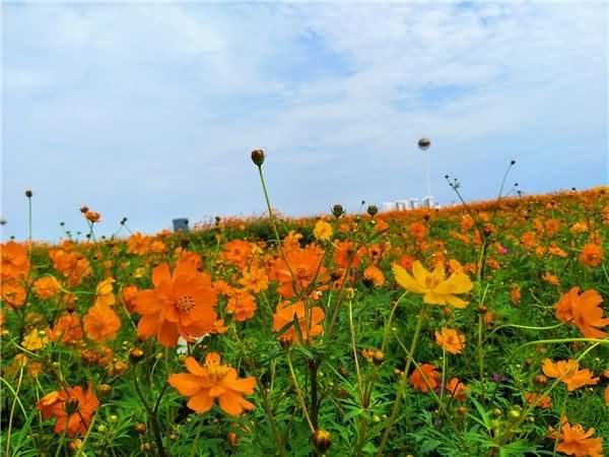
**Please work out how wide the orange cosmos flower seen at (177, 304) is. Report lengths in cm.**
~5.9 centimetres

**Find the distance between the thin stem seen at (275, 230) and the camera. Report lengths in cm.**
~66.4 centimetres

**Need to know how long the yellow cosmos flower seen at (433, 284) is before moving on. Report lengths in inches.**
~2.1 inches

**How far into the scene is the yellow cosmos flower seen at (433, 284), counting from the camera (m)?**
~0.580 metres

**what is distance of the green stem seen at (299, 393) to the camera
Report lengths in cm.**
~59.1 centimetres

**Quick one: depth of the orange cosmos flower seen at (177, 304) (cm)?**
~60.6 centimetres

